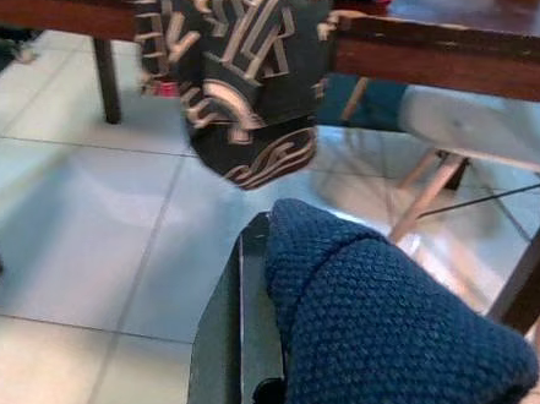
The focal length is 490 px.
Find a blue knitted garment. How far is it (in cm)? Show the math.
Position in the image: (401, 376)
Edge pixels: (279, 330), (510, 330)
Size in the image = 510 - 279 = 231 px
True size: about 3.0 cm
Depth = focal length * true size / size in the image = 490 * 3.0 / 231 = 6.4 cm
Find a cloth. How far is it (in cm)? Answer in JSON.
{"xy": [236, 32], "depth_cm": 46.3}
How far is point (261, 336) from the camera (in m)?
0.070
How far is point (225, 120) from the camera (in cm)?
51.2
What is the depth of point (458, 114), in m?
0.842
